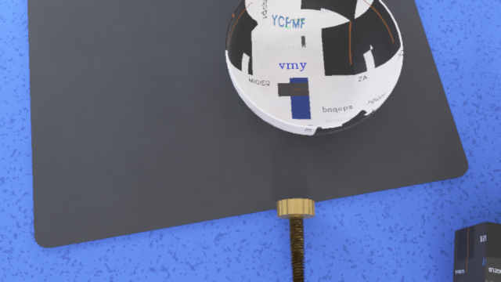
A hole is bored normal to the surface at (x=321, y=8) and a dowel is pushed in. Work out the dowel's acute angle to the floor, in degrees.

39

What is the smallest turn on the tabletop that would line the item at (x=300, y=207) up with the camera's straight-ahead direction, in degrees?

1

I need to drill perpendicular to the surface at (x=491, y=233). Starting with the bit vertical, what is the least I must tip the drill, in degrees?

0

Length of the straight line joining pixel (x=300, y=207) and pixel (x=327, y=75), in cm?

12.5

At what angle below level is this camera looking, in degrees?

72

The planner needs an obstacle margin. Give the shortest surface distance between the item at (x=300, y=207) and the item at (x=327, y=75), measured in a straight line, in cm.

4.8

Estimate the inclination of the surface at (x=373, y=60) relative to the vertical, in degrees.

42

